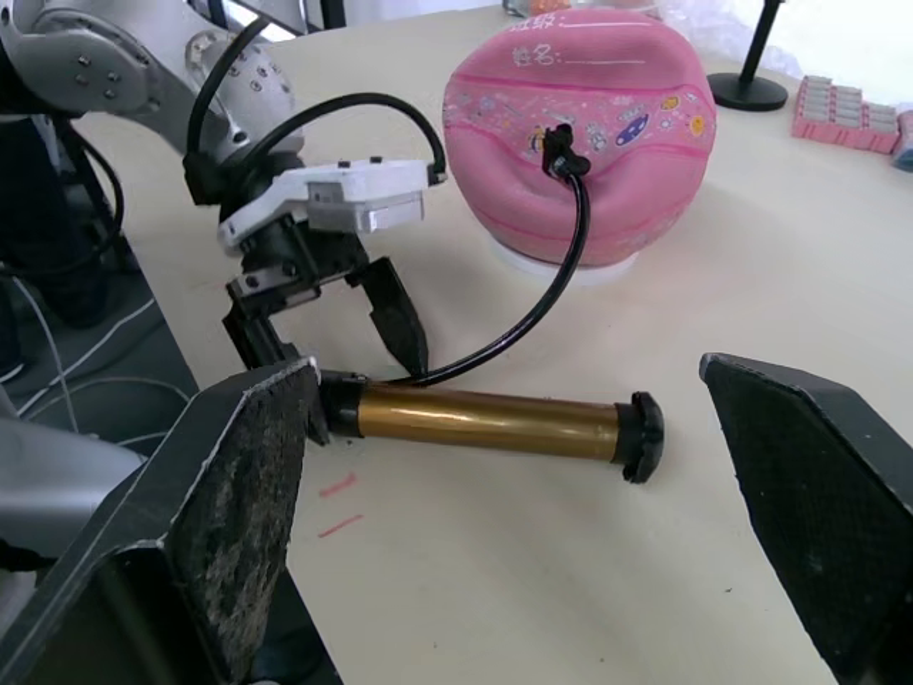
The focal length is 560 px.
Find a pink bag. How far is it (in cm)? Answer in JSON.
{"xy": [614, 74], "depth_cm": 34.8}
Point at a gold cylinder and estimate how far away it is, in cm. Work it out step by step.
Position in the image: (442, 417)
Edge pixels: (360, 407), (617, 434)
Size in the image = √((617 − 360)² + (434 − 407)²) = 258 px
Physical size ≈ 12.7 cm
Depth = focal length × physical size / size in the image = 560 × 12.7 / 258 = 27.6 cm
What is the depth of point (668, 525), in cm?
26.1
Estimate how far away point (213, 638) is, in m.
0.061
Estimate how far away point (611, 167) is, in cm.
32.1
